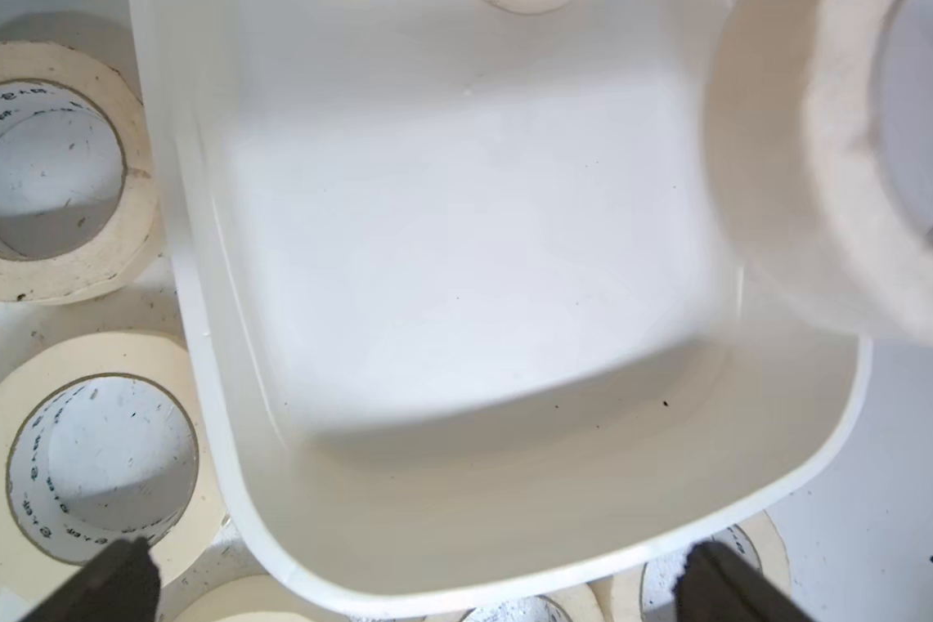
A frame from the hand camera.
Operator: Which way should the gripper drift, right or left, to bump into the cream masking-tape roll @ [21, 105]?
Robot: left
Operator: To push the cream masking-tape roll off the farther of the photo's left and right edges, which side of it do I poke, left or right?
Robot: left
